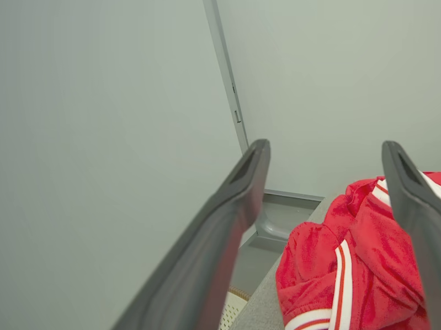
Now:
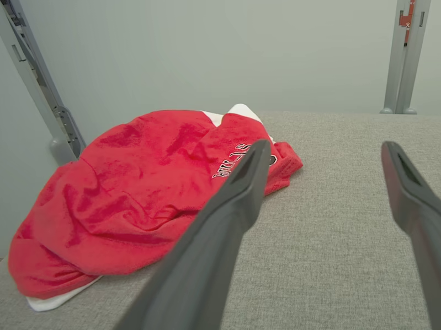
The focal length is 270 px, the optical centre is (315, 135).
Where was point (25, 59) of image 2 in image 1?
[240, 120]
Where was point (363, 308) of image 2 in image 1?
out of view
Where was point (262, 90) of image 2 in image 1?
[416, 149]
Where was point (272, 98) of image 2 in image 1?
[426, 157]
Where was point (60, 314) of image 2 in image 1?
out of view
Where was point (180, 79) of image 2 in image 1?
[340, 136]
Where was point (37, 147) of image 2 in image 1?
hidden
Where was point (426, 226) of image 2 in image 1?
on the gripper
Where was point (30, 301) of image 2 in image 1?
out of view
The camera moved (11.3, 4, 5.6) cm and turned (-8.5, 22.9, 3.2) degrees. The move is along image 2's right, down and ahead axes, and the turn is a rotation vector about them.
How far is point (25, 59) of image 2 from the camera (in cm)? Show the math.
Match in image 1: (240, 120)
Lens distortion: too large to triangulate
Estimated depth ≈ 52.9 cm
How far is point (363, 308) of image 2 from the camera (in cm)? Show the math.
Match in image 1: out of view, so can't triangulate
Estimated depth ≈ 18.3 cm
